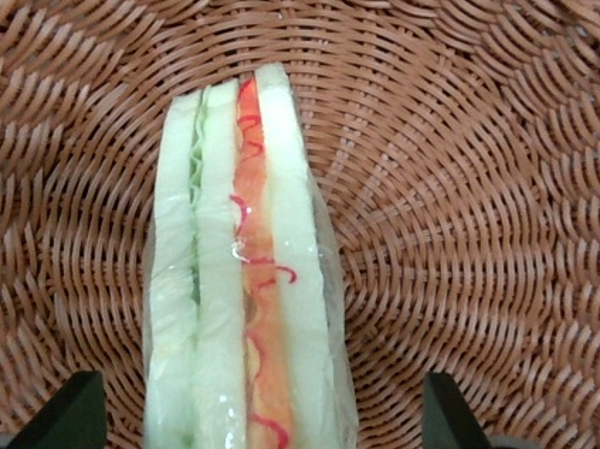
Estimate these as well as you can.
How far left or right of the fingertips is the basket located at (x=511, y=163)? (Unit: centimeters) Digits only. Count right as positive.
9.7
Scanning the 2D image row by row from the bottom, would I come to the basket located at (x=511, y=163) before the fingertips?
no
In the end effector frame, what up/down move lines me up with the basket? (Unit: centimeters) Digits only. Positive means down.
-5.9
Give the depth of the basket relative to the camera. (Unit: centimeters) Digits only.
22.8
